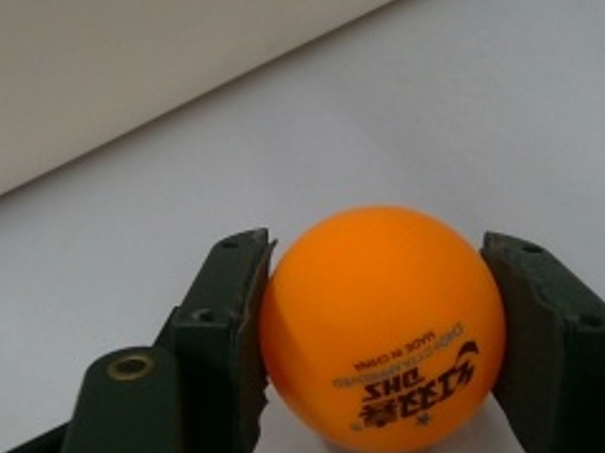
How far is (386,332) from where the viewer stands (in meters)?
0.062

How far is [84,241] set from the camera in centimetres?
15.1

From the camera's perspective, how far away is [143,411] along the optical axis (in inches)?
2.31

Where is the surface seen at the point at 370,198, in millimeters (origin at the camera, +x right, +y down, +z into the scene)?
(19, -7, 148)

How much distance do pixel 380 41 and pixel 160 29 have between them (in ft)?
0.248

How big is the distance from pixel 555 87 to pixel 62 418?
0.160m

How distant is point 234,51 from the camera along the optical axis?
15.9 centimetres

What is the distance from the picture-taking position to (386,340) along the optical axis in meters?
0.062

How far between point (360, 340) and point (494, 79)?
0.131 metres

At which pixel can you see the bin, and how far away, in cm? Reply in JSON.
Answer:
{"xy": [99, 44], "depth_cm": 13.5}

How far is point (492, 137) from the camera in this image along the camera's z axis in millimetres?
155

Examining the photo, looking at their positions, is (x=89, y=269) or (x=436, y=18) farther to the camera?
(x=436, y=18)

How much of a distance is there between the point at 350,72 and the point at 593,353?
0.130 metres

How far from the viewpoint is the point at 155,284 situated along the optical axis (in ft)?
0.463

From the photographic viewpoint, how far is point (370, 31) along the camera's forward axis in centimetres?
18.6

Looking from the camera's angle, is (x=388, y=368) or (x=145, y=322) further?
(x=145, y=322)

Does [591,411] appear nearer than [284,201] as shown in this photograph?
Yes

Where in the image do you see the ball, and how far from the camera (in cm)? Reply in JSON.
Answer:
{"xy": [383, 330], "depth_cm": 6.2}

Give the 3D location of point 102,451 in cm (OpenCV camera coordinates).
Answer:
(-1.9, 2.2, 5.3)
